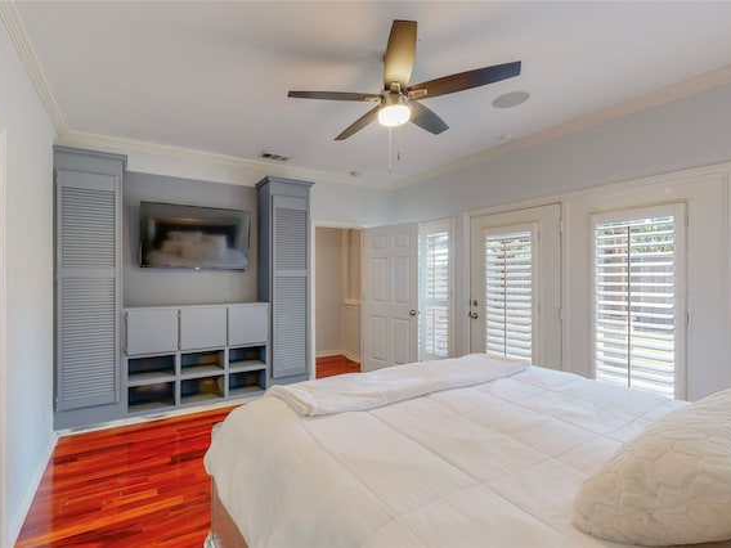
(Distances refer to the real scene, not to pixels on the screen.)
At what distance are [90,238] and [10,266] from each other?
141cm

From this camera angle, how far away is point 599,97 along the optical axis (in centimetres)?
266

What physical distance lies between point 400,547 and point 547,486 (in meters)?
0.46

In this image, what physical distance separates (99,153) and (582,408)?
386cm

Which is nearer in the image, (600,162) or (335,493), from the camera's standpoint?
(335,493)

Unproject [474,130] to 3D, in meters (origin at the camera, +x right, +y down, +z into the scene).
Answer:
(0.95, -1.25, 3.29)

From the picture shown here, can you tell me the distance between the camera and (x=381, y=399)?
1628 millimetres

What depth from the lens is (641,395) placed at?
5.56 feet

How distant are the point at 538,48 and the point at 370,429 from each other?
220 centimetres

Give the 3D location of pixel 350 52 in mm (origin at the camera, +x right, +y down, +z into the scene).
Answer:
(-81, -1263, 2164)

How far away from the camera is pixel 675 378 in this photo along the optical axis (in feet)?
8.31

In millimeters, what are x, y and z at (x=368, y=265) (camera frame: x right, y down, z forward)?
(48, -108, 4935)

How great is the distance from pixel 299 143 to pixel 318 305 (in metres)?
3.14

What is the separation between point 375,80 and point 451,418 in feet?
6.93

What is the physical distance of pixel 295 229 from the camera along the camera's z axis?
4.20 m

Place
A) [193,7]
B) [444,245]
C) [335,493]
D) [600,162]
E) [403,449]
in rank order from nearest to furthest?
[335,493], [403,449], [193,7], [600,162], [444,245]

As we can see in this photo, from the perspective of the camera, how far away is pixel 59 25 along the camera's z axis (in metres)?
1.98

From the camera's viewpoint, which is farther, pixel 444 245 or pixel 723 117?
pixel 444 245

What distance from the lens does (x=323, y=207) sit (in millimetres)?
4741

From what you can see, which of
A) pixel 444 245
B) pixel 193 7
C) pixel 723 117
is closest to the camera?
pixel 193 7

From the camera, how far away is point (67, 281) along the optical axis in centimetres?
316

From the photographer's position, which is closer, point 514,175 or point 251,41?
point 251,41

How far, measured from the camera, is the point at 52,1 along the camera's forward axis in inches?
71.6
